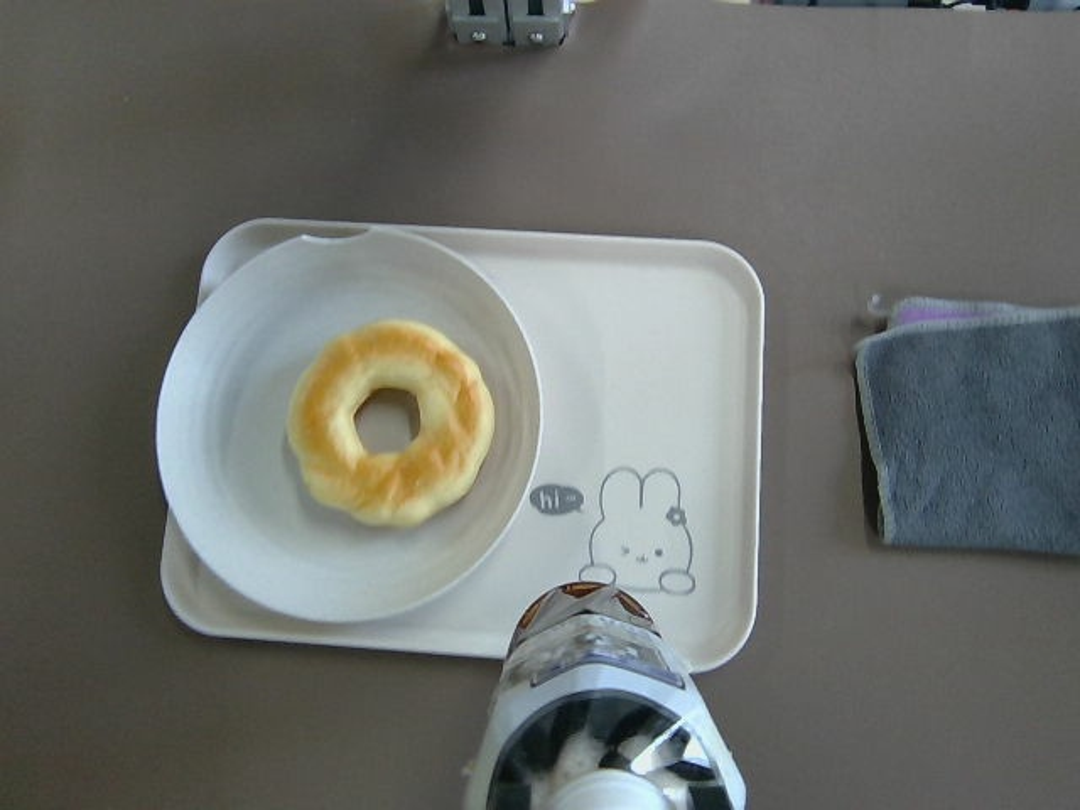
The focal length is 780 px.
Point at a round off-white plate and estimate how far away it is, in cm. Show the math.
Pixel: (291, 552)
Endpoints: (157, 450), (539, 403)
Span in the image = sqrt((539 - 157)^2 + (450 - 403)^2) = 385 px
Real span: about 19.8 cm
Distance = focal length * real span / span in the image = 780 * 19.8 / 385 = 40.1 cm
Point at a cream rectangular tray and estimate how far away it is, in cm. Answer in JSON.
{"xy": [643, 328], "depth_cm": 42.6}
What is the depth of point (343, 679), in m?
0.406
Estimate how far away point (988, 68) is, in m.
0.441
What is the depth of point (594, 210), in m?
0.438
